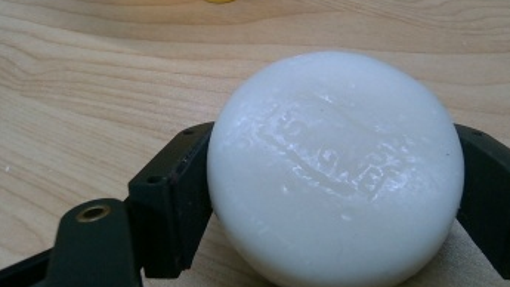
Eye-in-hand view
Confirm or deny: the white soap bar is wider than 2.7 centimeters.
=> Yes
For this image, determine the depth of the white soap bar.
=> Around 7.3 centimeters
